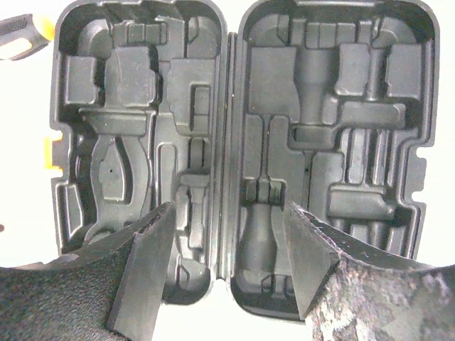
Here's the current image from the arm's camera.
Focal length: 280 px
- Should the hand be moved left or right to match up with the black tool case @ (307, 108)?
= right
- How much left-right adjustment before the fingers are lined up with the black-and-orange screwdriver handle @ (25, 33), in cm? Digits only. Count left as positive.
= 17.2
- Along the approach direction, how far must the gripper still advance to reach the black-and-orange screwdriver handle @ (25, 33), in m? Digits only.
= 0.157
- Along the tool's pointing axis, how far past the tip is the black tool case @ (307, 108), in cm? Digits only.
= 10.7
